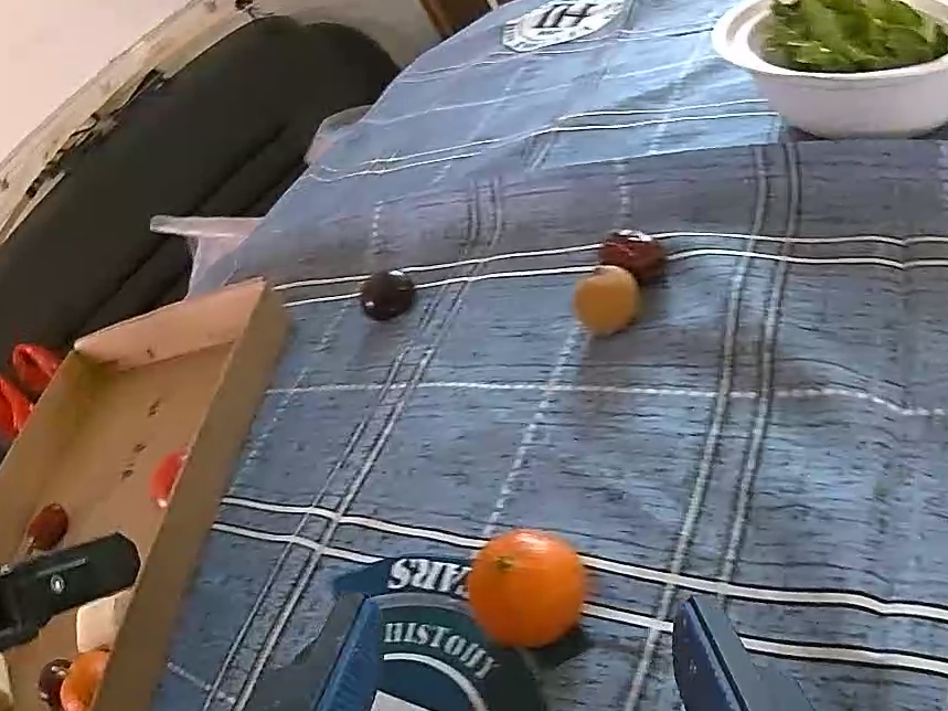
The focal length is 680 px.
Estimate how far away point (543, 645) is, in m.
0.188
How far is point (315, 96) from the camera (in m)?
1.165
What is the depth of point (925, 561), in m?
0.158
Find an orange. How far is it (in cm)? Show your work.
Position in the image: (531, 582)
Opposite edges: (467, 588), (586, 588)
Span in the image = 586 - 467 = 119 px
Actual span ≈ 3.4 cm
Depth = focal length × actual span / span in the image = 680 × 3.4 / 119 = 19.4 cm
